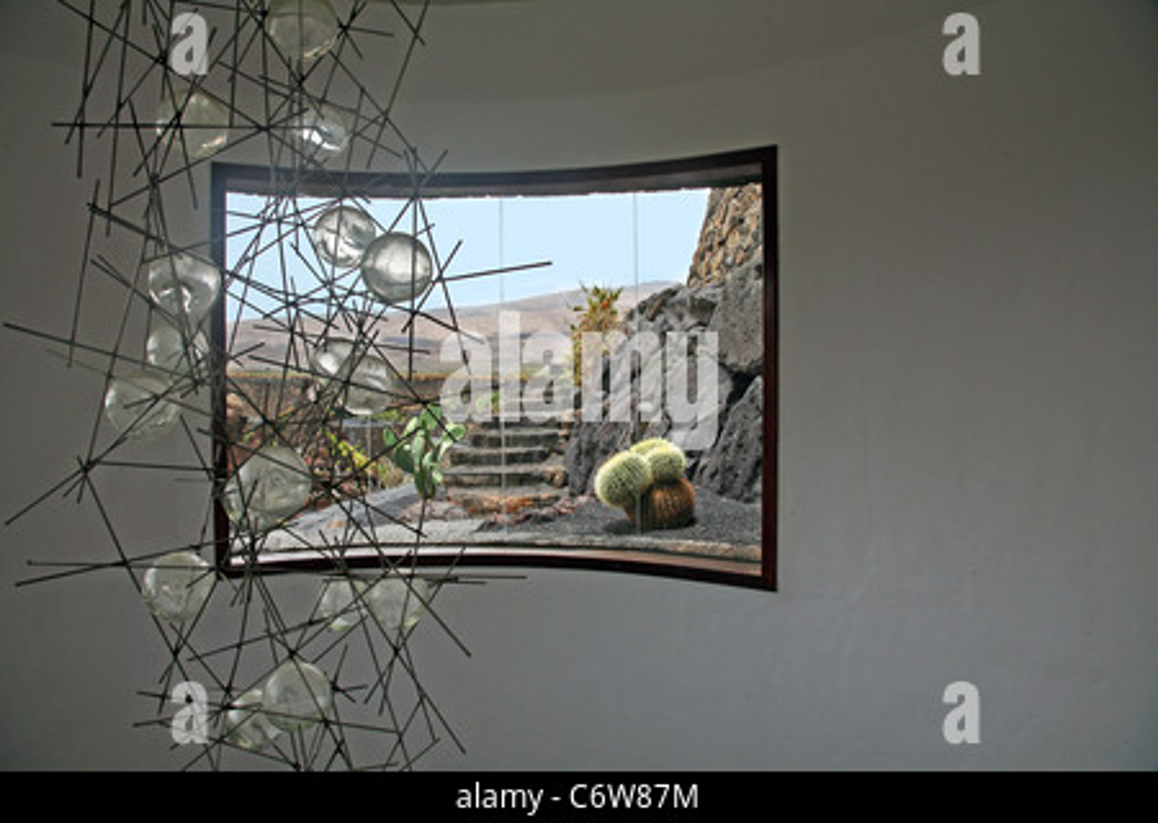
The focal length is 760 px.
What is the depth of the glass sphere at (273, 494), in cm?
77.4
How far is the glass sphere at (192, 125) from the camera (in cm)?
96.9
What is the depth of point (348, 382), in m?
0.893
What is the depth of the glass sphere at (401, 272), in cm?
79.7
